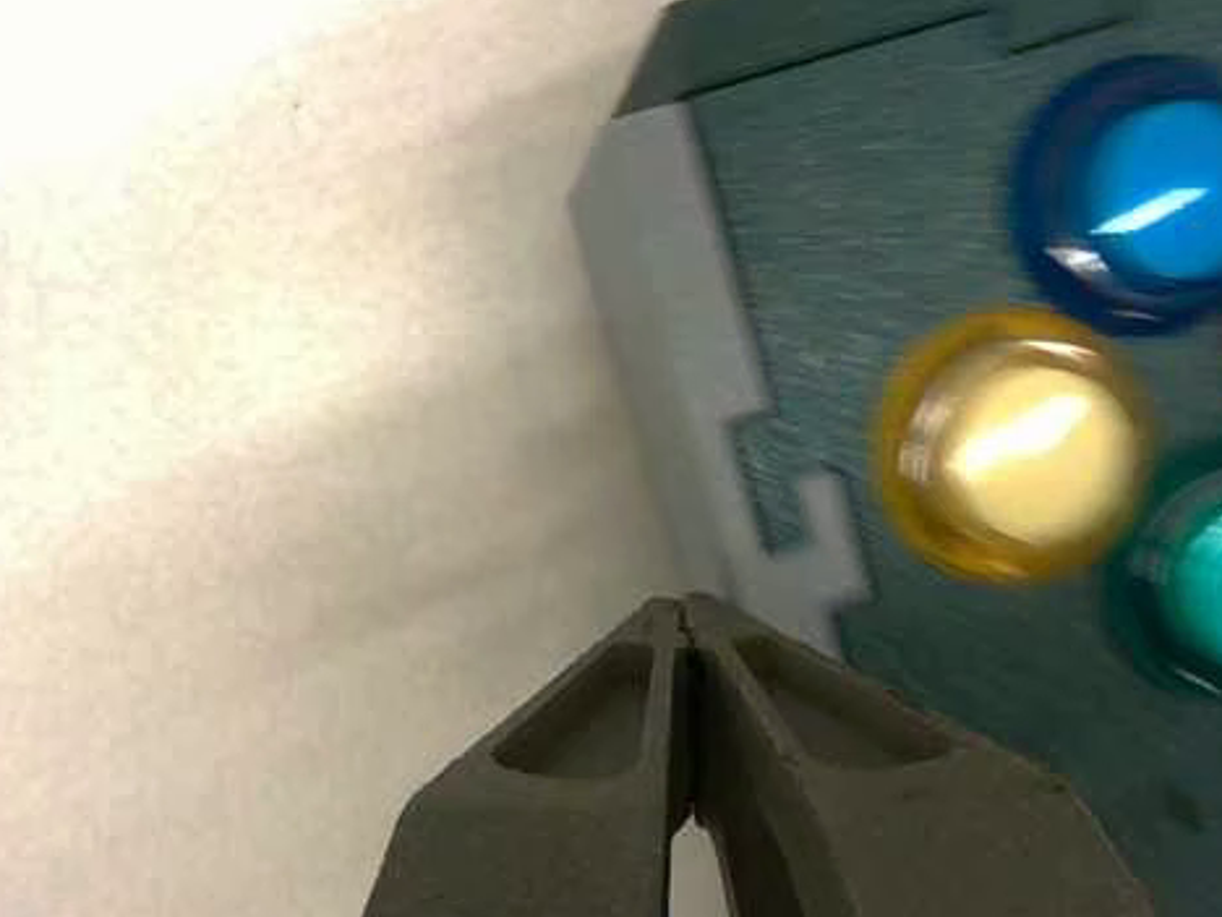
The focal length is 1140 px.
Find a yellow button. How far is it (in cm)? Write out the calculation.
Location: (1014, 442)
Opposite edges: (870, 461), (1147, 430)
Size in pixels = √((1147 − 870)² + (461 − 430)²) = 279 px
Physical size ≈ 3.4 cm
Distance from the camera = focal length × physical size / size in pixels = 1140 × 3.4 / 279 = 13.9 cm
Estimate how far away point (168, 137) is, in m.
0.201
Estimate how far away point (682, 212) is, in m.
0.136
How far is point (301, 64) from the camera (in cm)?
20.2
